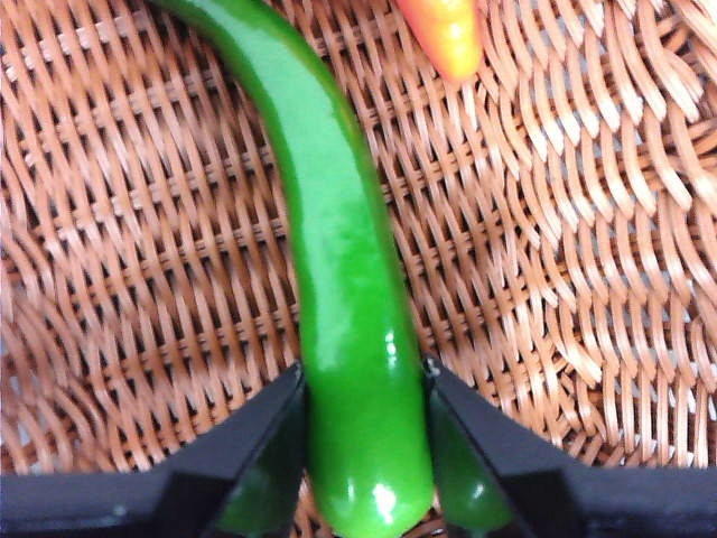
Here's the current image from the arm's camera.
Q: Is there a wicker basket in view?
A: Yes.
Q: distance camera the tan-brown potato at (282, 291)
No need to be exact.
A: Not visible.
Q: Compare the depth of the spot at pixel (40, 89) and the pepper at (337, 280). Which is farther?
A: The spot at pixel (40, 89).
